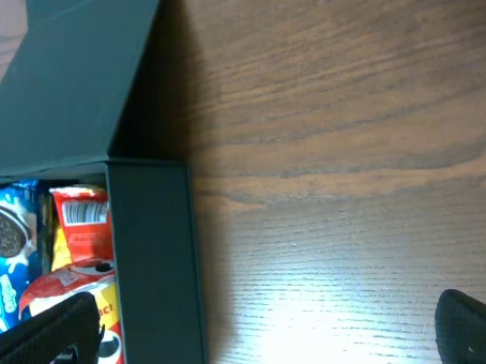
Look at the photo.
Lateral offset, tool tip to the red snack packet at (x=80, y=201)? -> Just about 0.149 meters left.
what's the side-to-side gap from the fingers to the lid -> From here, 0.166 meters left.
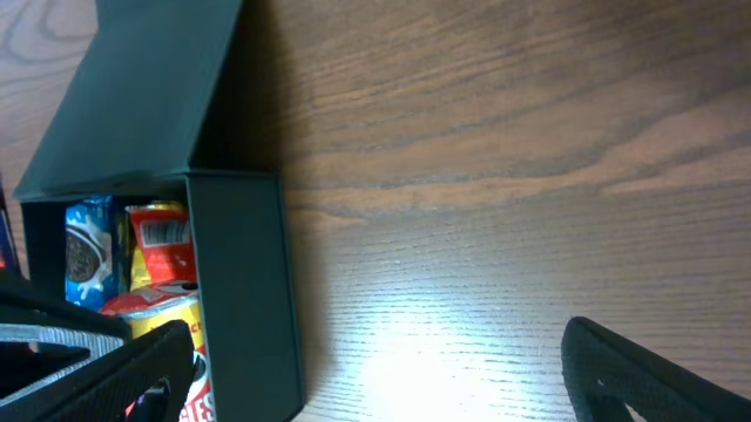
Lateral offset, tool tip to the lid at (x=121, y=136)? -> Just about 0.174 meters left.
what's the side-to-side gap from the fingers to the red snack packet at (x=160, y=218) -> From here, 0.157 meters left.
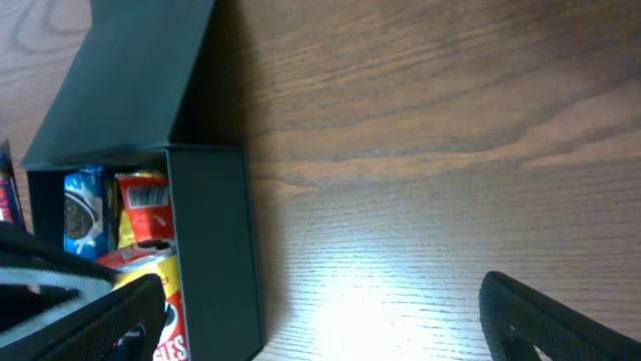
Lateral offset, tool tip to the lid at (x=112, y=113)? -> Just about 0.168 meters left.
what's the side-to-side gap from the fingers to the red snack packet at (x=143, y=185) -> From here, 0.152 meters left.
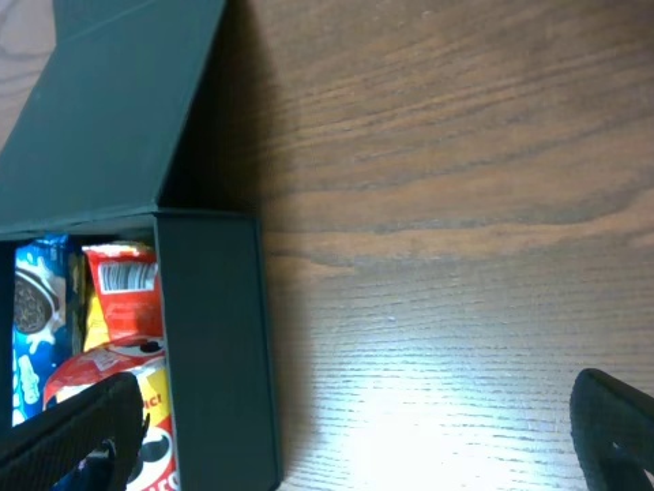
Lateral offset, tool tip to the red snack packet at (x=123, y=261)? -> Just about 0.148 meters left.
what's the side-to-side gap from the fingers to the lid -> From here, 0.166 meters left.
